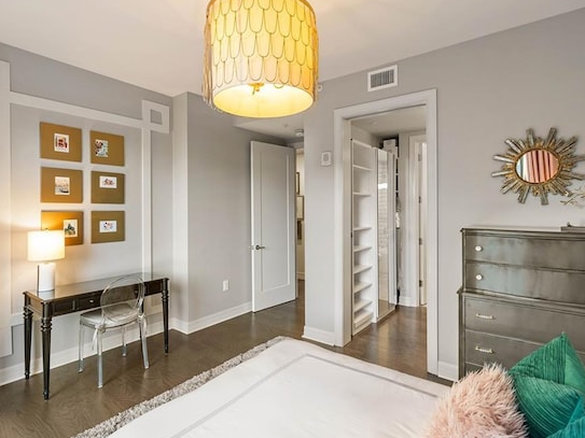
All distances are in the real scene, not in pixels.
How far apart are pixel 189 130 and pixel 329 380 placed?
3.18m

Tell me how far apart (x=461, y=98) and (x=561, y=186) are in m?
0.96

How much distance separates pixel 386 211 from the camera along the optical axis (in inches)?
185

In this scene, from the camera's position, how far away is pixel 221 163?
423 centimetres

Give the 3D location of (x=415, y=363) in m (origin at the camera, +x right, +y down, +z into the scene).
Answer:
(1.10, 1.29, 3.07)

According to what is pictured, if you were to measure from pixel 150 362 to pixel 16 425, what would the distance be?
1022 millimetres

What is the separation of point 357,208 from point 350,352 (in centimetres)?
178

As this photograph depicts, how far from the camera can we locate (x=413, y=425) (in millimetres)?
1171

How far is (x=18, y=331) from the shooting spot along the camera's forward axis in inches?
111

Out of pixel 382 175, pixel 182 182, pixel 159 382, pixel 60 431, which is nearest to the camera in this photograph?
pixel 60 431

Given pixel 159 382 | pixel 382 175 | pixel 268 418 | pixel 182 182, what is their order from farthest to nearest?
pixel 382 175, pixel 182 182, pixel 159 382, pixel 268 418

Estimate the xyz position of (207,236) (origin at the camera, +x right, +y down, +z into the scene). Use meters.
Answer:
(-1.01, 0.20, 4.05)

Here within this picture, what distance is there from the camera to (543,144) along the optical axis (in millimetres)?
2373

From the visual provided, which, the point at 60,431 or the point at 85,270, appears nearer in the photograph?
the point at 60,431

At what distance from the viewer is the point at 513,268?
220 cm

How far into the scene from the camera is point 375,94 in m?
3.15

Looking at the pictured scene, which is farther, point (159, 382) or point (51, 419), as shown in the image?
point (159, 382)

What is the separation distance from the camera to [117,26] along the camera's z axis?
2.45m

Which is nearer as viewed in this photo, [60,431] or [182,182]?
[60,431]

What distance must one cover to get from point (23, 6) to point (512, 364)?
3.89 m

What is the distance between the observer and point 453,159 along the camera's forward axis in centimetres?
275

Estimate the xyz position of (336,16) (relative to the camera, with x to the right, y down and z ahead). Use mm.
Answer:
(302, -1388, 2343)

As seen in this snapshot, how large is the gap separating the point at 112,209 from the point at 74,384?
1.57 m
